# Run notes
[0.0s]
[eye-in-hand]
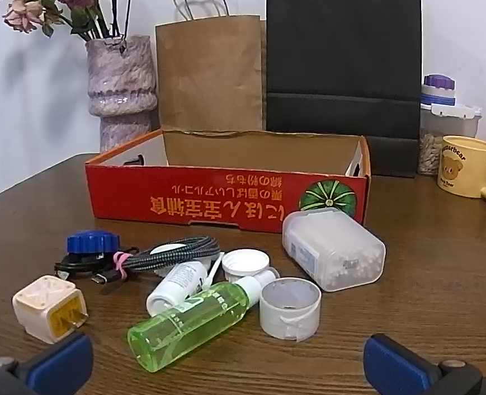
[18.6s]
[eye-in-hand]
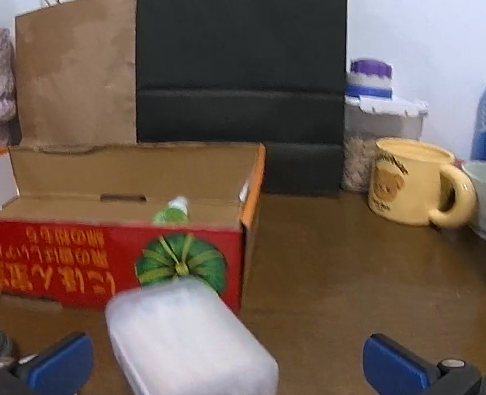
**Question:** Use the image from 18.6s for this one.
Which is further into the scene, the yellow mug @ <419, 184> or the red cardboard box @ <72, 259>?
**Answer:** The yellow mug

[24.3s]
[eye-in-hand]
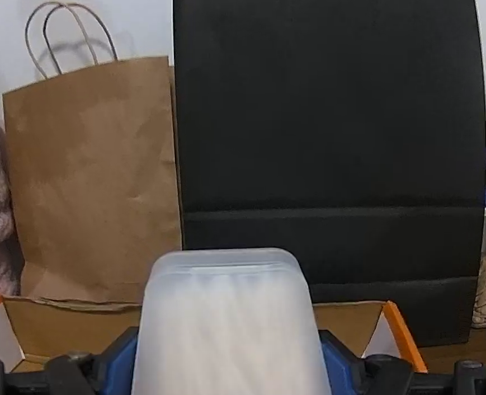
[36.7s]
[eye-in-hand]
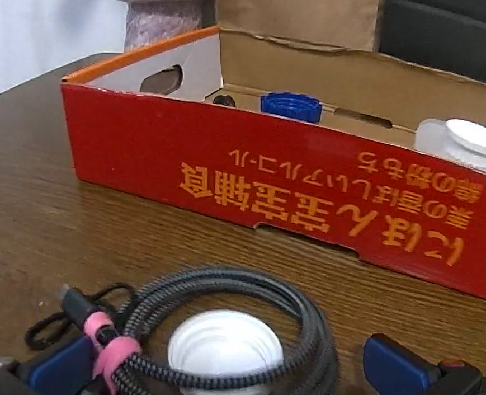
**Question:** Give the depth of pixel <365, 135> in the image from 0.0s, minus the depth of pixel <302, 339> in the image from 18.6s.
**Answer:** 0.405 meters

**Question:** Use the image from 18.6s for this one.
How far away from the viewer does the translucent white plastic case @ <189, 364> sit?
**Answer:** About 0.178 meters

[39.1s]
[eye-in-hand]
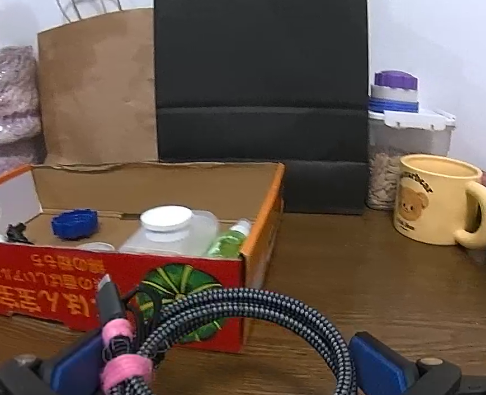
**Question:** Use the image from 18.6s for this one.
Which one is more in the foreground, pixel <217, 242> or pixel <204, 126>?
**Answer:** Pixel <217, 242>

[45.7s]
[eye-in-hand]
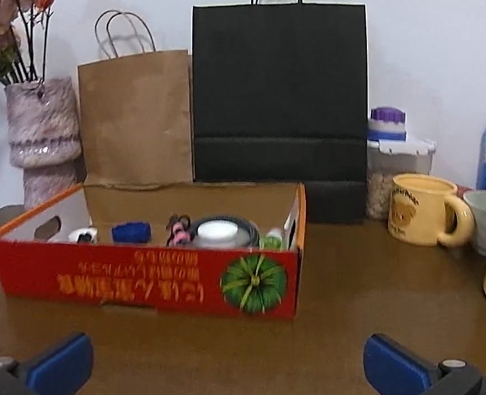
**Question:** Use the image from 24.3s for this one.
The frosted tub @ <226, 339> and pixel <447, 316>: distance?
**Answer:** About 0.302 meters

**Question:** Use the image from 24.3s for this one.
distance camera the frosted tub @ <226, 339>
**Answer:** About 0.101 meters

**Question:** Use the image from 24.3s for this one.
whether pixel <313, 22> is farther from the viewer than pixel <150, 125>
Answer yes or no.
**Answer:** No

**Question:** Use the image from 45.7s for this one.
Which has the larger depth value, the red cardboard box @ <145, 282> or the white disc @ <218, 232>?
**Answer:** The white disc

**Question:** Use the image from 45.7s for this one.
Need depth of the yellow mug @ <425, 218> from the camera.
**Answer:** About 0.522 meters

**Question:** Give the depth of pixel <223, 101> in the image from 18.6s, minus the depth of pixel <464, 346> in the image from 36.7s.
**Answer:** 0.327 meters

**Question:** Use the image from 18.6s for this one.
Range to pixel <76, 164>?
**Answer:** About 0.481 meters

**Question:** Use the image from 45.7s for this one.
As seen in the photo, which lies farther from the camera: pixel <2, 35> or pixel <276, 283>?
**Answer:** Pixel <2, 35>

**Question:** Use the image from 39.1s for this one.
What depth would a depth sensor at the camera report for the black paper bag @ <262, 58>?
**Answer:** About 0.466 meters

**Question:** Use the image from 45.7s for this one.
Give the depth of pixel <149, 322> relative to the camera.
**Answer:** About 0.368 meters

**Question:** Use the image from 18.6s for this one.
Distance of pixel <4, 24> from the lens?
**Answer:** About 0.576 meters

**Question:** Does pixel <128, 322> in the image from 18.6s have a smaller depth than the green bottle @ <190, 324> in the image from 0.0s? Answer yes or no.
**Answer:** Yes

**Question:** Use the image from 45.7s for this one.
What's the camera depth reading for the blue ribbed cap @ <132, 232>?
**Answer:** About 0.541 meters

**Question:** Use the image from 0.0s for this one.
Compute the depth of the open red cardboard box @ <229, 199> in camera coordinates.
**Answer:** About 0.449 meters

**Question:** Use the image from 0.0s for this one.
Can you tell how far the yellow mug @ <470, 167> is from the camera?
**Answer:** About 0.556 meters

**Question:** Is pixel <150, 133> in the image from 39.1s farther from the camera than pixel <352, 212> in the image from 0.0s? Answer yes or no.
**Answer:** Yes

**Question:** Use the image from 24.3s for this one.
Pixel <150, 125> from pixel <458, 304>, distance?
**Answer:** About 0.326 meters

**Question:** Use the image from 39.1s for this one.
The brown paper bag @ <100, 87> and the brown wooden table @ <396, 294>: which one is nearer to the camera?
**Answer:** The brown wooden table

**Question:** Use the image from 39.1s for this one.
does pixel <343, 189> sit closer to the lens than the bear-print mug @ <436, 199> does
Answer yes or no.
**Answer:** No

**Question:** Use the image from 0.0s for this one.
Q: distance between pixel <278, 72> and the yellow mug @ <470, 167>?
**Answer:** About 0.339 meters

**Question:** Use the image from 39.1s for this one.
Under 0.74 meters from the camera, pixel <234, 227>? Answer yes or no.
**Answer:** Yes

